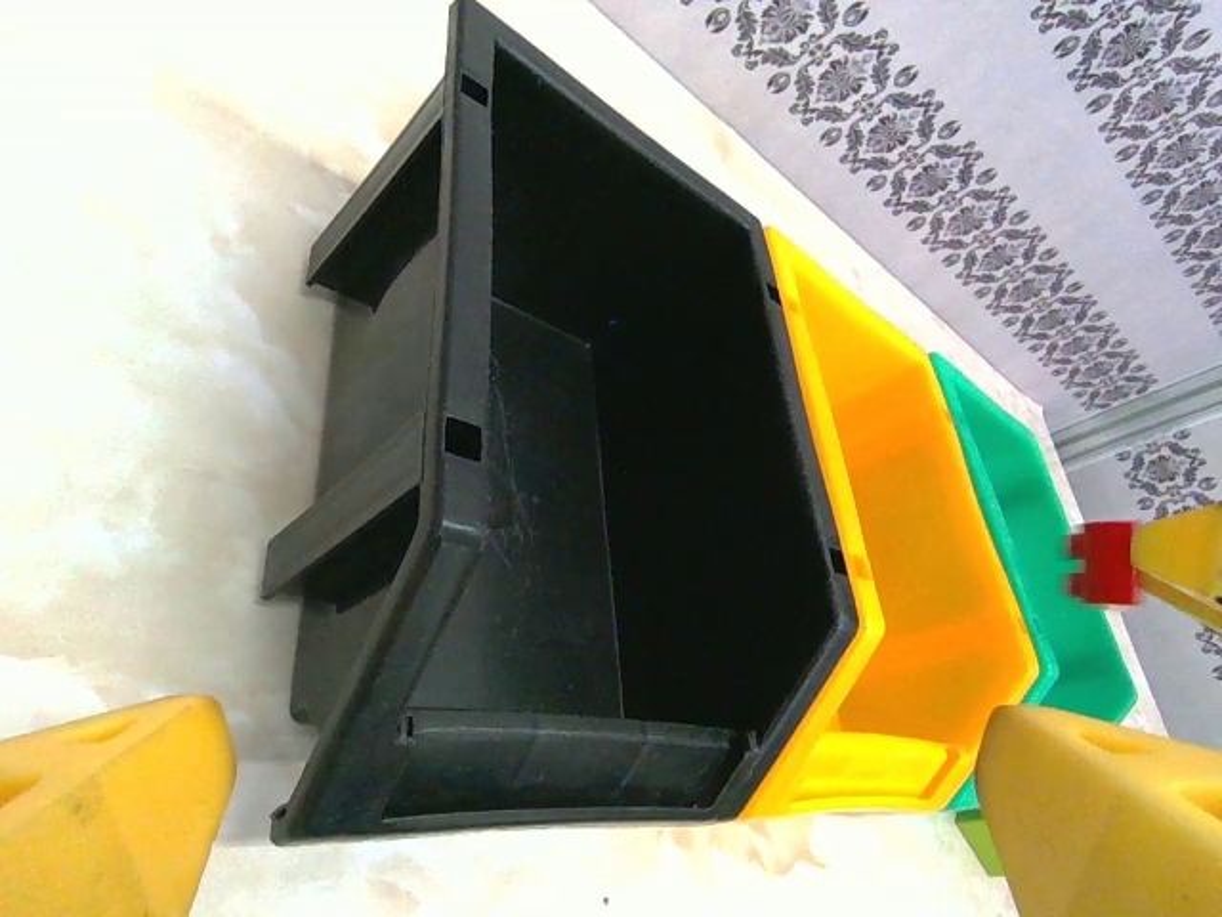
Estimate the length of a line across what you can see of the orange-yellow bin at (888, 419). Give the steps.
Real span ≈ 17.9 cm
Edges: (887, 807), (906, 339)
Span in the image = sqrt((906 - 887)^2 + (807 - 339)^2) = 468 px
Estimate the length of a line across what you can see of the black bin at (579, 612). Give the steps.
Real span ≈ 18.3 cm
Edges: (542, 55), (566, 821)
Span in the image = sqrt((566 - 542)^2 + (821 - 55)^2) = 766 px
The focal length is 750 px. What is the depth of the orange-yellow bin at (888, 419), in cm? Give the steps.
Depth = focal length * real span / span in the image = 750 * 17.9 / 468 = 28.7 cm
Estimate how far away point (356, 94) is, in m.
0.258
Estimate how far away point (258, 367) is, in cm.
19.1
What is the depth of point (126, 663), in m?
0.145
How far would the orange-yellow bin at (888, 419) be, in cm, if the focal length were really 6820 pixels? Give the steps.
Depth = focal length * real span / span in the image = 6820 * 17.9 / 468 = 260.9 cm
